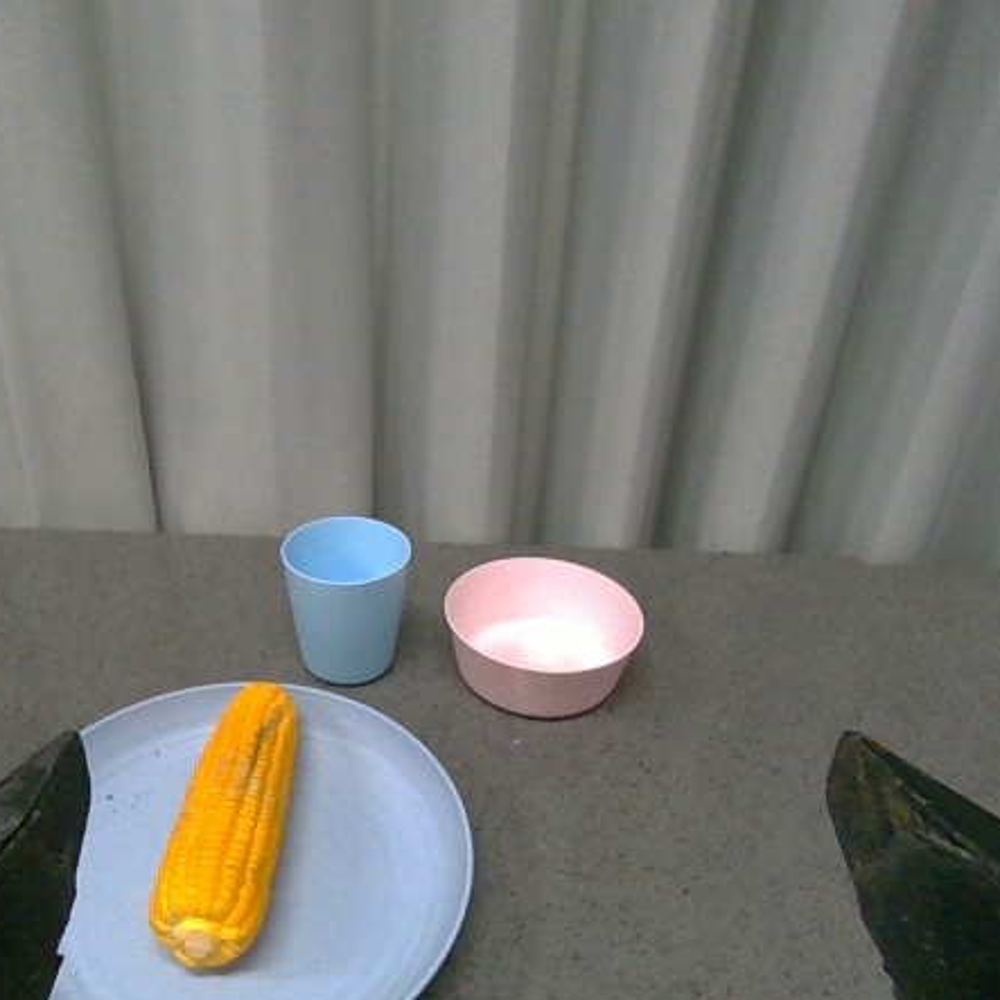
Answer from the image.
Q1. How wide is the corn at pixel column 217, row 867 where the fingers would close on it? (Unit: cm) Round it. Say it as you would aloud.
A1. five centimetres

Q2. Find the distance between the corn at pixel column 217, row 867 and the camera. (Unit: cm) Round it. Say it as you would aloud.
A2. thirty-seven centimetres

